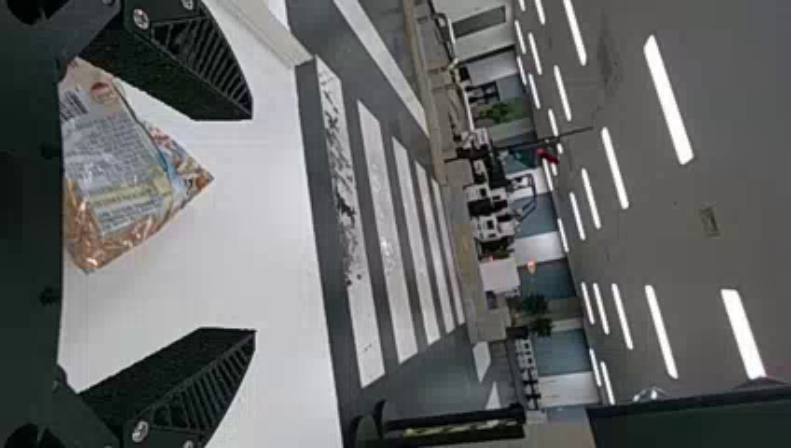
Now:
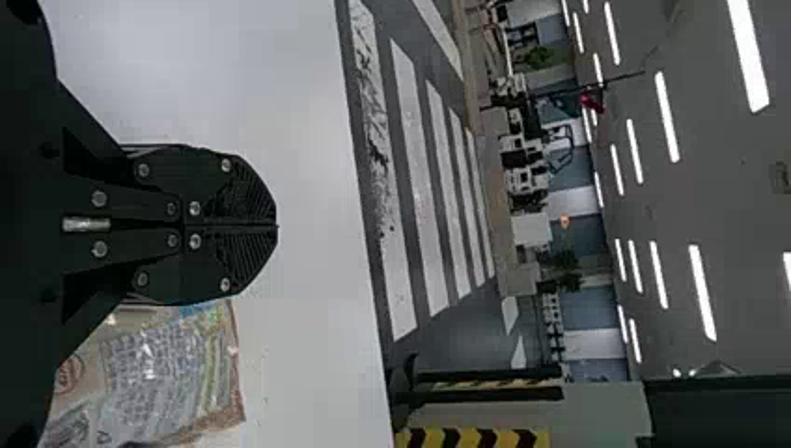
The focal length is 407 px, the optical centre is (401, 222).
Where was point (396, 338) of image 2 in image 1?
[364, 385]
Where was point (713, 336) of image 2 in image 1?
[674, 374]
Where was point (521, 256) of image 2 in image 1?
[491, 302]
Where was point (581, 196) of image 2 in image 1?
[546, 242]
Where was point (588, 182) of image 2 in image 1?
[553, 227]
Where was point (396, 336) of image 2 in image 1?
[364, 383]
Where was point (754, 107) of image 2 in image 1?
[682, 159]
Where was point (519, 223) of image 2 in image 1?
[487, 269]
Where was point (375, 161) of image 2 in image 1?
[342, 213]
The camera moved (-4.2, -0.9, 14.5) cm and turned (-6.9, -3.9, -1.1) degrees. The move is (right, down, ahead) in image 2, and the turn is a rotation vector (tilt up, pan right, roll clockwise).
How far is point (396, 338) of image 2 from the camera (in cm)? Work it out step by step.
Match in image 1: (364, 385)
Lens distortion: small
Without the rotation = (364, 385) rotated by (6.9, 3.9, 1.1) degrees = (390, 330)
Shift in y = 330 − 338 = -8 px, too small to triangulate
Depth ≈ 244.3 cm
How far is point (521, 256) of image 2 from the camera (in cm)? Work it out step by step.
Match in image 1: (491, 302)
Lens distortion: small
Without the rotation = (491, 302) rotated by (6.9, 3.9, 1.1) degrees = (518, 255)
Shift in x = 518 − 521 = -3 px, too small to triangulate
Depth ≈ 916.2 cm
